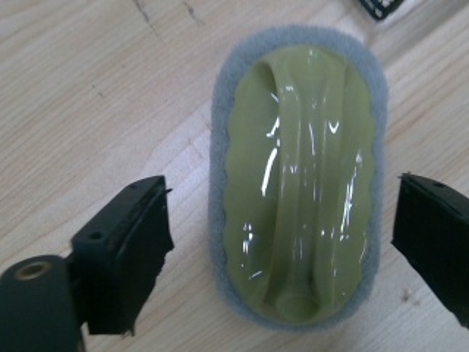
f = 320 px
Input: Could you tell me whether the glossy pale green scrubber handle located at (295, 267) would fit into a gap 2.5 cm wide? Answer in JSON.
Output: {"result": false}
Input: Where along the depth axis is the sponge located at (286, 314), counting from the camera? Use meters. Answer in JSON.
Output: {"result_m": 0.120}
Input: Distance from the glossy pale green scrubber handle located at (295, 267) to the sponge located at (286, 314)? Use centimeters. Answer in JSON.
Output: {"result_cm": 1.9}
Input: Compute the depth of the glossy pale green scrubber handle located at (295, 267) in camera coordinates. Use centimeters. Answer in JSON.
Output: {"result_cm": 11.6}
